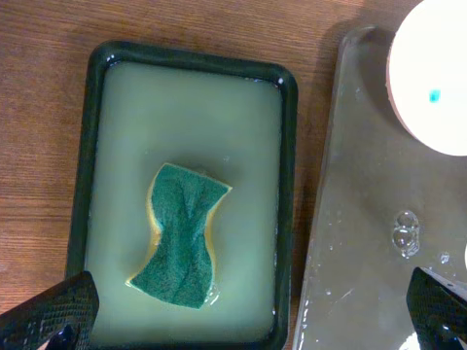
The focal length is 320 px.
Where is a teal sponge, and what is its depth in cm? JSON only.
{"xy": [181, 233], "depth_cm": 27.7}
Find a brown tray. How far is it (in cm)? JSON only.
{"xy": [360, 194], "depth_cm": 35.2}
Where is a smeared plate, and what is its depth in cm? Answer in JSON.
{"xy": [458, 72], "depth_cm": 38.2}
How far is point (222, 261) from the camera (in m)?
0.304
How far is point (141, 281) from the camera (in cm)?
27.2
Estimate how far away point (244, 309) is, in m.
0.302
